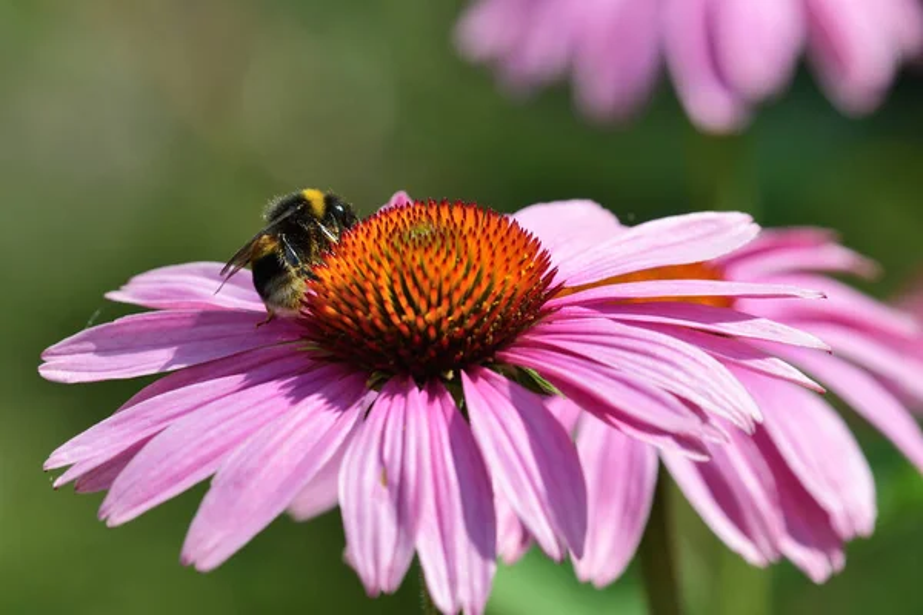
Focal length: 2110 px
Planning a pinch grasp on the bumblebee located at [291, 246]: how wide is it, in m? 0.009 meters
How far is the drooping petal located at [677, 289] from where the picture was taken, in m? 0.257 meters
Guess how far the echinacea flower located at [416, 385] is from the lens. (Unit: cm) 25.7 centimeters
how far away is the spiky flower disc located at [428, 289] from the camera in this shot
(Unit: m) 0.264 meters
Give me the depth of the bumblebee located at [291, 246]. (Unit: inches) 11.0 inches
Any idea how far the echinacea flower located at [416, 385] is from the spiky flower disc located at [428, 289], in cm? 1.4 centimeters
